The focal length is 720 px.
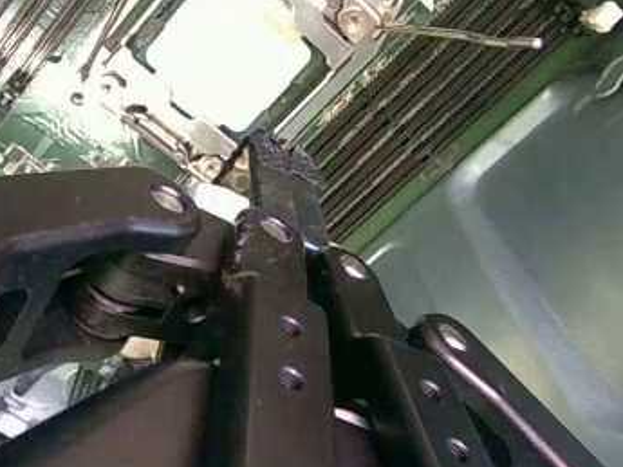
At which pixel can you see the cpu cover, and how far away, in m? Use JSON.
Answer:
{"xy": [351, 17], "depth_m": 0.232}

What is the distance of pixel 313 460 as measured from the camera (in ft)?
0.24

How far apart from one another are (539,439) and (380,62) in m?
0.16

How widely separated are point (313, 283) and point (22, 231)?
0.06m

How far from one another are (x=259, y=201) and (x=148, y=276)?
0.04 metres

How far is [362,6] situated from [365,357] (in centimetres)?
15.8

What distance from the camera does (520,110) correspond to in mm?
261

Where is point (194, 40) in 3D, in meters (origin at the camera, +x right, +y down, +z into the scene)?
(-0.038, -0.062, 0.226)

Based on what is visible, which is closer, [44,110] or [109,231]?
[109,231]

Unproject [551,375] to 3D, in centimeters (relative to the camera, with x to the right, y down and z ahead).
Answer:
(5.9, 3.5, 18.7)

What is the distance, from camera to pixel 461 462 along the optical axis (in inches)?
3.36

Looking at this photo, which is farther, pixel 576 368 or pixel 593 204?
pixel 593 204

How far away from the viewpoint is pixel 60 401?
32.7 cm

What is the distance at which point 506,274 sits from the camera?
22.1 centimetres

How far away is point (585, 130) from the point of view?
23.8cm

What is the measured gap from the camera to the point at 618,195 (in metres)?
0.21

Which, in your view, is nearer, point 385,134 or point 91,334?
point 91,334

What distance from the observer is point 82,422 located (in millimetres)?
70
